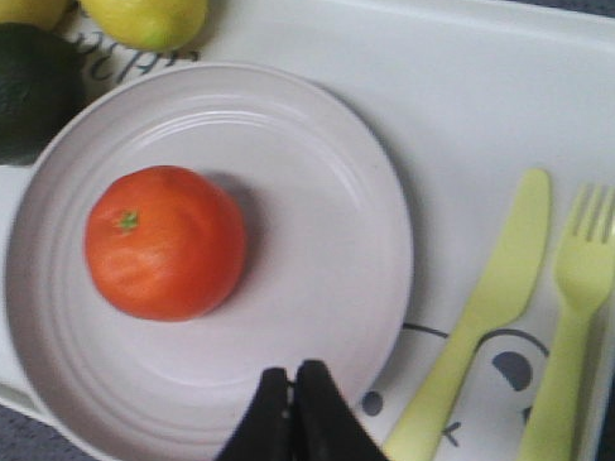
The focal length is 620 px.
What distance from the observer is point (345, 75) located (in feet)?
1.060

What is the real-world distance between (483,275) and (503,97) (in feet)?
0.292

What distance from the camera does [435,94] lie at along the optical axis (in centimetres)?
31.1

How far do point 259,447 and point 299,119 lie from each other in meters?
0.253

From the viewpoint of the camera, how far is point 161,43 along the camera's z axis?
31.4cm

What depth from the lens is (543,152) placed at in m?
0.293

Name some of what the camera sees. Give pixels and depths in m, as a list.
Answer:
- yellow-green knife [484, 308]: 0.274 m

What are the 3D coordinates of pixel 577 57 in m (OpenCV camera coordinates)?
(0.128, -0.082, 0.302)

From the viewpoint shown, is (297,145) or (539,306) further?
(297,145)

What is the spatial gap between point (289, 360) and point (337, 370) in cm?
2.3

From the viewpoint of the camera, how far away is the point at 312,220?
30.3cm

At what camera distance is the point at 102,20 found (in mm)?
299

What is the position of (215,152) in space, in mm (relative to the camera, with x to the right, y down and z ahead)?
(-48, -41, 324)

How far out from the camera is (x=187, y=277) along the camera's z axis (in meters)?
0.251

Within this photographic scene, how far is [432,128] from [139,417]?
0.195 meters

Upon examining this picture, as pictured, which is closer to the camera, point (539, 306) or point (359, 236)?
point (539, 306)

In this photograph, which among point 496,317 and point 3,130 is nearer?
point 496,317

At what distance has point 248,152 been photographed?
1.053 feet
